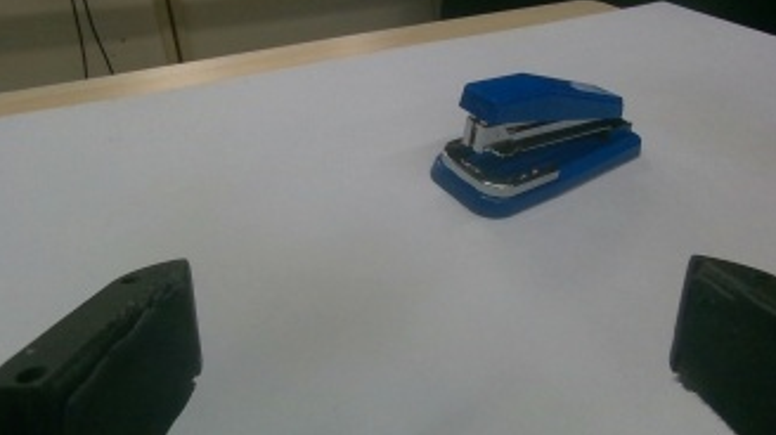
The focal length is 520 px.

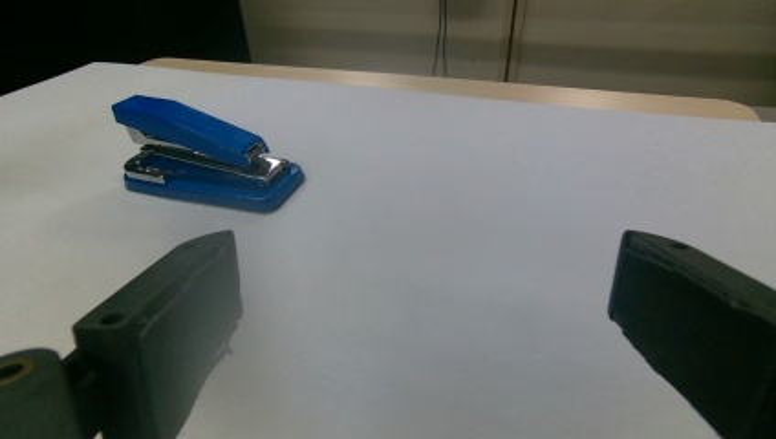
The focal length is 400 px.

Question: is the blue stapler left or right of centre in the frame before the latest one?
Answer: right

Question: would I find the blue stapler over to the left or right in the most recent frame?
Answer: left

